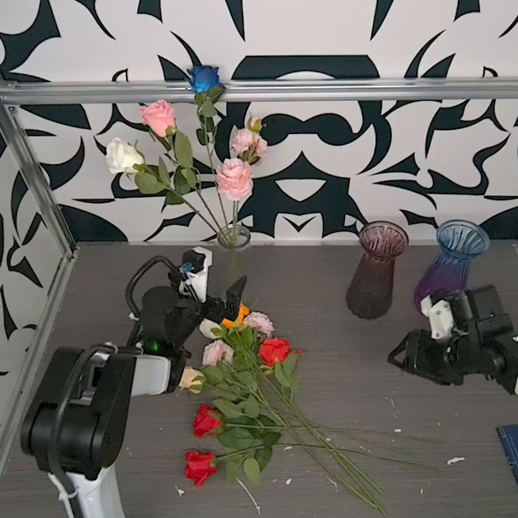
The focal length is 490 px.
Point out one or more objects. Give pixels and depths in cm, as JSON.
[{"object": "maroon glass vase", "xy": [373, 277], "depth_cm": 101.3}, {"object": "blue rose flower", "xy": [206, 81], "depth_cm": 88.4}, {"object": "pink rose flower", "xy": [161, 116], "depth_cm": 84.2}, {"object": "red rose", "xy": [199, 466], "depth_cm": 83.8}, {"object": "clear glass vase", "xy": [233, 236], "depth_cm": 99.9}, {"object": "red rose", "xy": [274, 351], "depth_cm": 97.8}]
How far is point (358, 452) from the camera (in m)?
0.90
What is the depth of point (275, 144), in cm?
108.0
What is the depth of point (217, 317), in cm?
88.3
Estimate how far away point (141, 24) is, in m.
0.87
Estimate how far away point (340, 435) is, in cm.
91.6
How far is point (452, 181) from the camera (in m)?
1.16
